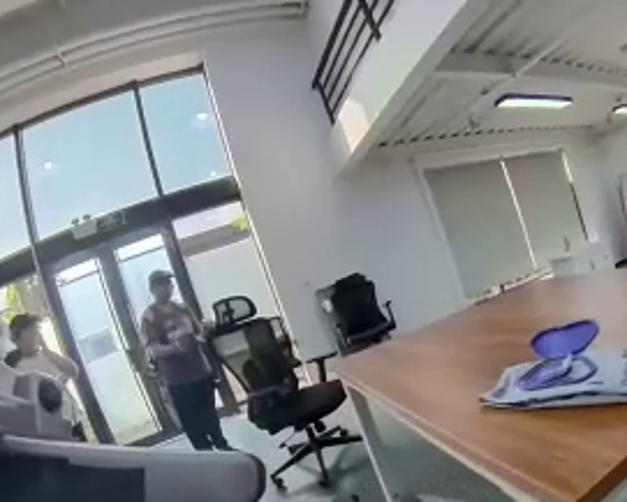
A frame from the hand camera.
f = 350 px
As far as I can tell, point (318, 251) is 4.33 m from the camera.
From the camera's viewpoint, the closer of point (542, 116) and point (611, 299) is point (611, 299).
Of the two, point (105, 278) and point (369, 355), the one nearest the camera is point (369, 355).
The distance between the lens and point (466, 248) is 4.70 m.
The vector from point (611, 299) to point (369, 355) has a length of 0.73 m.
In camera coordinates, point (389, 452) has a depth of 1.87 m.
The segment joining point (542, 116) and point (389, 452) has a length of 5.05 m.
A straight line from point (105, 278) to point (466, 248) would be 4.77 m long.
